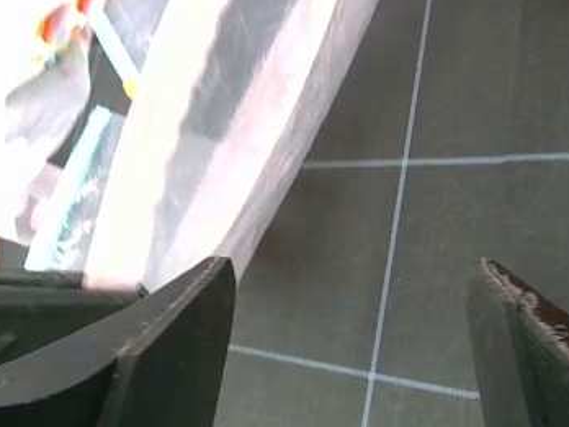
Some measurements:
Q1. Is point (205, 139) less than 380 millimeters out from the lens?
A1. yes

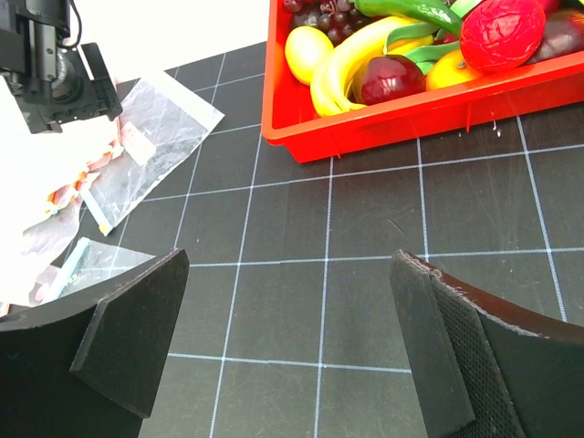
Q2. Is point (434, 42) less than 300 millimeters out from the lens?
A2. no

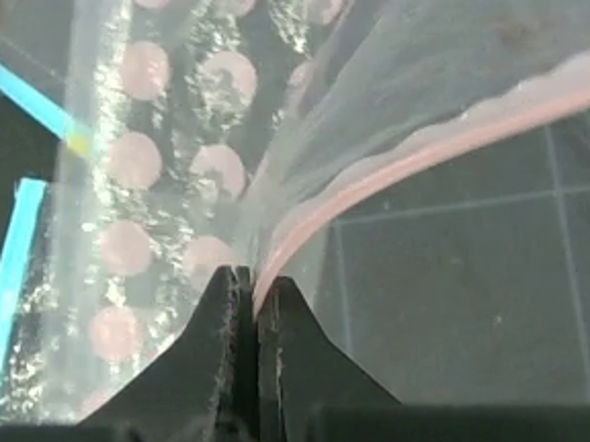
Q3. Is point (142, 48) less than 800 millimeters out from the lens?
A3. yes

